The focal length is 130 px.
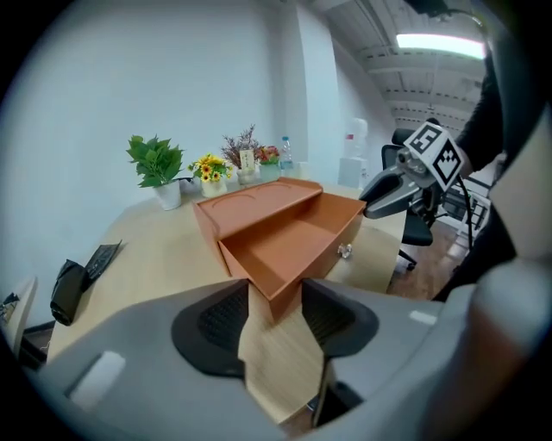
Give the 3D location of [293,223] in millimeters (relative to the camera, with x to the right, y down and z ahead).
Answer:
(38, 11, 285)

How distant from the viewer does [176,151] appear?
0.390 meters

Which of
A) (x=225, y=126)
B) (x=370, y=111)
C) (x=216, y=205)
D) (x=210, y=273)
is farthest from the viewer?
(x=370, y=111)

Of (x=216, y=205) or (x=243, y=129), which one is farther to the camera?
(x=243, y=129)

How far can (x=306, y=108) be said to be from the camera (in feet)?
2.741

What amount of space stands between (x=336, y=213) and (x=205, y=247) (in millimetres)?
279

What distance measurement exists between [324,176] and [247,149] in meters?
0.967

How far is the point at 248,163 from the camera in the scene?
21.38 inches

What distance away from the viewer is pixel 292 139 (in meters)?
1.055

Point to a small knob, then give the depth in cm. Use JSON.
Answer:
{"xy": [345, 251], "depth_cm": 18.7}

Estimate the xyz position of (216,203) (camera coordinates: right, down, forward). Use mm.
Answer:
(-114, -29, 235)

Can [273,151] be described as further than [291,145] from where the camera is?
No

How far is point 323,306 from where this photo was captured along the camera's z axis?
85 millimetres

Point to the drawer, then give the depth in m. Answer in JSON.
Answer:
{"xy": [289, 251], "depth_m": 0.217}

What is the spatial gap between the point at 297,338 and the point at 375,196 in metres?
0.280

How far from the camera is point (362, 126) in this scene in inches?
45.16

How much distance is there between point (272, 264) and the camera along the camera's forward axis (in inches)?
7.60

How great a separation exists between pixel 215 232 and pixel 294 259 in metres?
0.125

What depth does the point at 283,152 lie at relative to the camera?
654mm
